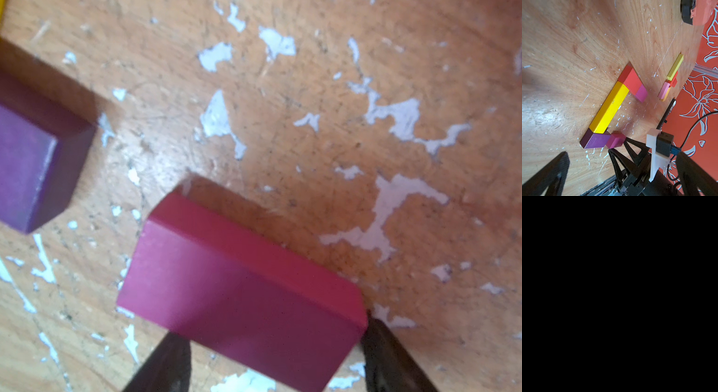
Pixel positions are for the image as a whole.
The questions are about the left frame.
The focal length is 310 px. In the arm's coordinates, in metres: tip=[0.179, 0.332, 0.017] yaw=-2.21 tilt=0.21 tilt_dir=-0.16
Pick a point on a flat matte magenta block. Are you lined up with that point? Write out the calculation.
Flat matte magenta block: at (240, 288)
Where the gripper would land: (280, 341)
Offset right in the image ≈ -0.009 m
Offset up in the image ≈ 0.024 m
Image right, in the arm's axes = (cos(yaw), sin(yaw)) = (cos(-2.21), sin(-2.21)) = (-0.597, -0.803)
Image up, in the arm's axes = (-sin(yaw), cos(yaw)) = (0.803, -0.597)
Move = offset right · image right + offset up · image up = -0.009 · (-0.597, -0.803) + 0.024 · (0.803, -0.597) = (0.025, -0.007) m
Goal = tip + move = (0.179, 0.332) + (0.025, -0.007) = (0.204, 0.325) m
Length of the move = √(0.025² + (-0.007)²) = 0.026 m
Lined up (within 0.02 m)? 0.026 ≥ 0.02, so no
